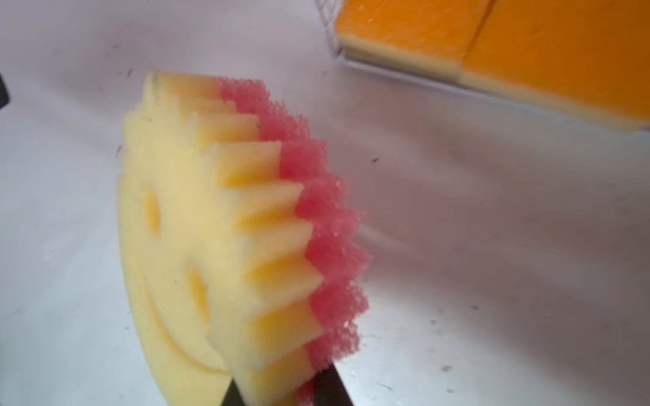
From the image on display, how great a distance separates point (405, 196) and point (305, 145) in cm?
11.5

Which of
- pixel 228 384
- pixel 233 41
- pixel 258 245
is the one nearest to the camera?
pixel 258 245

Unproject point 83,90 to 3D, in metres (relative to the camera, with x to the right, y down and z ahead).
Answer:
(-0.223, -0.097, 0.266)

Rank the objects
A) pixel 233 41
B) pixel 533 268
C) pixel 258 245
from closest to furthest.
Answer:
1. pixel 258 245
2. pixel 533 268
3. pixel 233 41

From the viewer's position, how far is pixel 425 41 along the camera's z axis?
16.1cm

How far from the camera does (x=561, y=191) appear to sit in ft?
0.559

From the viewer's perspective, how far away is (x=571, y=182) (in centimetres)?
17.0

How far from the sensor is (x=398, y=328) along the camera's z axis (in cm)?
18.1

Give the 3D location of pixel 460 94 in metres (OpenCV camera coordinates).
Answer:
(0.072, -0.056, 0.185)

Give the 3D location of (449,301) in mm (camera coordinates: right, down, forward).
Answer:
(61, 46, 177)

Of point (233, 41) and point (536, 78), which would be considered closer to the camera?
point (536, 78)

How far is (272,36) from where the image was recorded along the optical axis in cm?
22.1

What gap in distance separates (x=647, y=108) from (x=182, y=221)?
172 mm

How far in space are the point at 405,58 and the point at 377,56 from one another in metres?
0.016

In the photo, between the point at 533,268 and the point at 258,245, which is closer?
the point at 258,245

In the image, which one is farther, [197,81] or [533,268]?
[533,268]

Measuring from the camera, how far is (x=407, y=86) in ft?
0.635

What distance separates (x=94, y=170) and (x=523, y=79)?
0.300 m

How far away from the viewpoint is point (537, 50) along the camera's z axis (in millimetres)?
148

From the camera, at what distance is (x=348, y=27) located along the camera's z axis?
171 mm

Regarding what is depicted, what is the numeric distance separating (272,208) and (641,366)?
177 millimetres

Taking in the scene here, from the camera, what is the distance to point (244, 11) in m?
0.230

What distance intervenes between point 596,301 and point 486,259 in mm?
43
